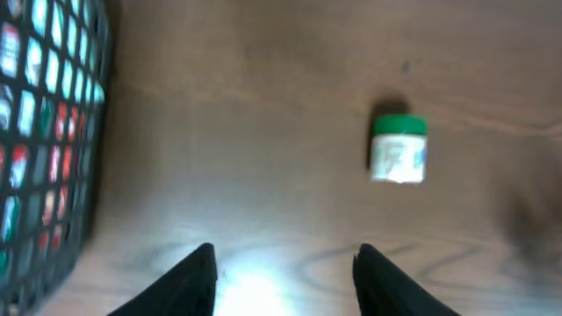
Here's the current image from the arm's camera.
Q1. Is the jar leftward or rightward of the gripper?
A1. right

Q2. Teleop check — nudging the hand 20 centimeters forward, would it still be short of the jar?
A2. yes

